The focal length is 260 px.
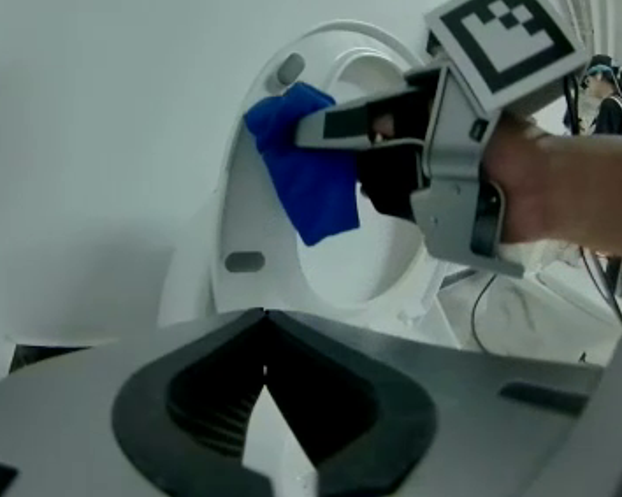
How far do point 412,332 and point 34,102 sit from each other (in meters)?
0.719

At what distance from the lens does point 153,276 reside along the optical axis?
0.526 m

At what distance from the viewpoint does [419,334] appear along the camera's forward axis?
0.438 metres

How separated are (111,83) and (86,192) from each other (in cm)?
20.4

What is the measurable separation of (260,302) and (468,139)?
0.761ft

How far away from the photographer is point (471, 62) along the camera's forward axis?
0.103 meters

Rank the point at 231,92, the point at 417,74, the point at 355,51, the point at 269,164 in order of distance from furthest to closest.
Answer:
1. the point at 231,92
2. the point at 355,51
3. the point at 269,164
4. the point at 417,74

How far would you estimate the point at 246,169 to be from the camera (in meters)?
0.218

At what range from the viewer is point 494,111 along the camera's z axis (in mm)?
105

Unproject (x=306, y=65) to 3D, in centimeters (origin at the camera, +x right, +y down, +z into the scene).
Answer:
(0.2, -18.2, 22.7)

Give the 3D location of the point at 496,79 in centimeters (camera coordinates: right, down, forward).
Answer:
(9.3, -7.3, 10.0)

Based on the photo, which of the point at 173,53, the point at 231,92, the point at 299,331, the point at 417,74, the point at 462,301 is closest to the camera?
the point at 299,331

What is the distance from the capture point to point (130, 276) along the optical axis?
0.497 meters

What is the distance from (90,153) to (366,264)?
0.486m

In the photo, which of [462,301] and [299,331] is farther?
[462,301]

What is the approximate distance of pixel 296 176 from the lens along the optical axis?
199mm

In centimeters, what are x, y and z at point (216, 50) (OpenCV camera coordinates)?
(-15.9, -34.9, 36.2)

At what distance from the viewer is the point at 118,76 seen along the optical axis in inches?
11.76

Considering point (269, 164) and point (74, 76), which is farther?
point (74, 76)

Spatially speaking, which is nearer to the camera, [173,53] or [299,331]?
[299,331]

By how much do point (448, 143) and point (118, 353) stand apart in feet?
0.543

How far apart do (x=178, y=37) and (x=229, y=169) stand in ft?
1.105

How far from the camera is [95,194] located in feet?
1.238
